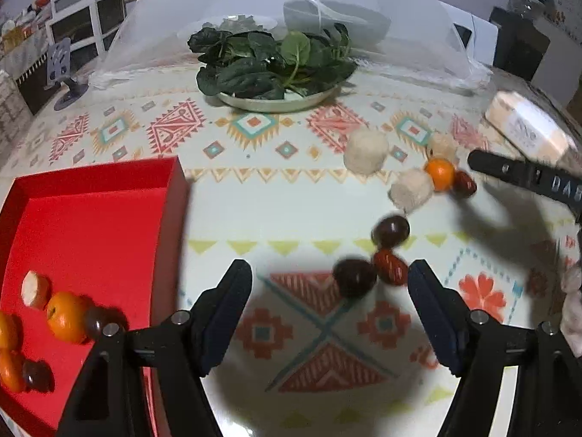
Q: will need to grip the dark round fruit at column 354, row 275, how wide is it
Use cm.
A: 2.6 centimeters
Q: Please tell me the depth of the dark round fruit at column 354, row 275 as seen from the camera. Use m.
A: 0.155 meters
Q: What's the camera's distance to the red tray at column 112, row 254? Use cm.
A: 14.7 centimeters
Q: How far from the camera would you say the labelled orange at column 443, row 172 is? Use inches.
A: 8.7 inches
